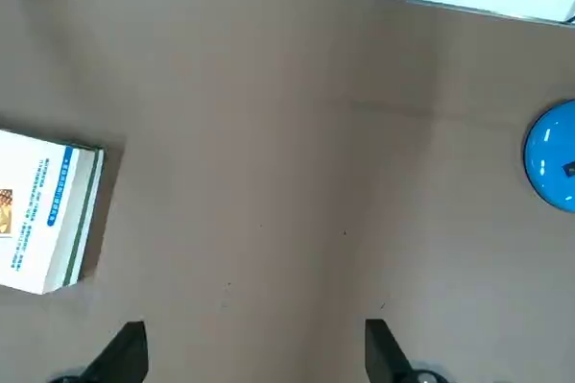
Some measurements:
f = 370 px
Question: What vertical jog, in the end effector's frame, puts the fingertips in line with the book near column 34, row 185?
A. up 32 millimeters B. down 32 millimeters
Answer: A.

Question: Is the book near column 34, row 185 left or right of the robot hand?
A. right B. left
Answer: B.

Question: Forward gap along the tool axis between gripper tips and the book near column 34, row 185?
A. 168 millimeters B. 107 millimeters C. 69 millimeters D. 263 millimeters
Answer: D.

